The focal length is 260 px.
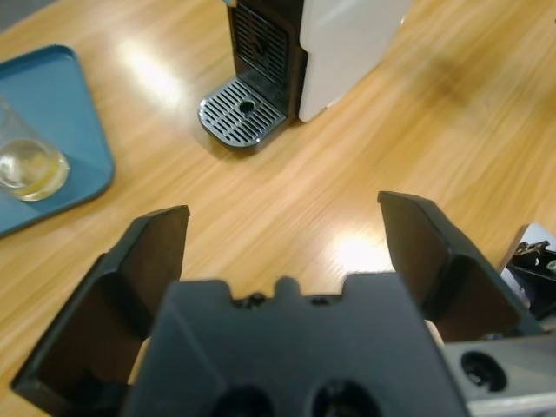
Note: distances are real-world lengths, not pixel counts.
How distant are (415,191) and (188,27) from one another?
371 mm

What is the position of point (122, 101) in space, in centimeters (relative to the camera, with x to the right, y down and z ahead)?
(-19.3, -14.8, 30.6)

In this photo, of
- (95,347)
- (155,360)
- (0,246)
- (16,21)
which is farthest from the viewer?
(16,21)

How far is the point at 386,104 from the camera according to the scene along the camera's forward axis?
33.2cm

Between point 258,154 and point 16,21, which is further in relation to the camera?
point 16,21

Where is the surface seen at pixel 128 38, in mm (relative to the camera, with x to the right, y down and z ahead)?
(-208, -249, 339)

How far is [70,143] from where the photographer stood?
0.928ft

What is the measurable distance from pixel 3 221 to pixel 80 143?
109 millimetres

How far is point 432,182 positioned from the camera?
0.300 metres

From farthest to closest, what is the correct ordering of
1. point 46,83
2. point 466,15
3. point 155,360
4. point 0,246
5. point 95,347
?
point 466,15 > point 46,83 > point 0,246 > point 95,347 > point 155,360

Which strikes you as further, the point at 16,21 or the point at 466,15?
the point at 466,15

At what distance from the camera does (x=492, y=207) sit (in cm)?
29.5

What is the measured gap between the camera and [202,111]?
0.283 m

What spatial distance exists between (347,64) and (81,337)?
319mm

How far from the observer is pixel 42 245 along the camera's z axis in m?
0.248

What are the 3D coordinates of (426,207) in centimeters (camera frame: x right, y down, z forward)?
(5.1, -0.6, 9.3)

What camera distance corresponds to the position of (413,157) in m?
0.309

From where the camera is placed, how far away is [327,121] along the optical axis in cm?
31.8

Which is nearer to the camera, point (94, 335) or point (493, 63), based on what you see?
point (94, 335)

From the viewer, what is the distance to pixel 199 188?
0.278 metres

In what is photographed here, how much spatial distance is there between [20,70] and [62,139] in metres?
0.136

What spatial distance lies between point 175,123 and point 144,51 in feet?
0.409

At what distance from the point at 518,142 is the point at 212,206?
0.393 metres
